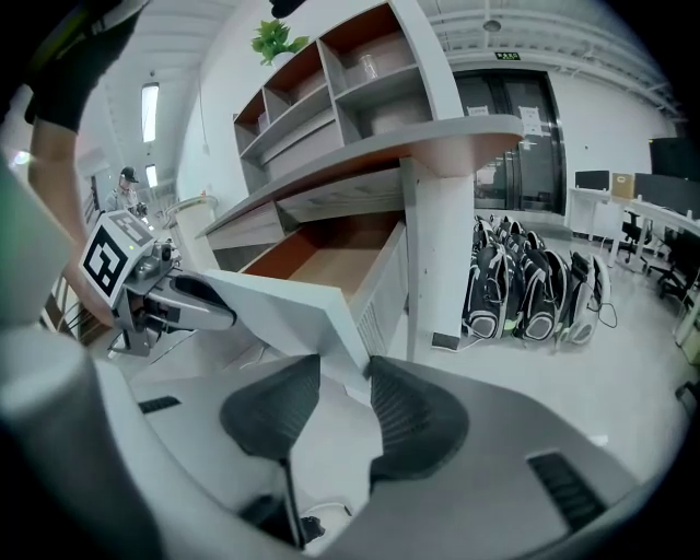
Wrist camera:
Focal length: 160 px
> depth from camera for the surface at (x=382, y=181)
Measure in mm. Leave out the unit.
150
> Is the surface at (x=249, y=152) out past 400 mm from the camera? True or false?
True.
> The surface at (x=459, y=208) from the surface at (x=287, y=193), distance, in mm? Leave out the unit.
465
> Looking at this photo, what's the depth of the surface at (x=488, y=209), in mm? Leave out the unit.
2075
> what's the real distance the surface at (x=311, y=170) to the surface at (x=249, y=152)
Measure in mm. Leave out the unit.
857
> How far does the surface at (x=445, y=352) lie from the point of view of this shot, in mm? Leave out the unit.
649
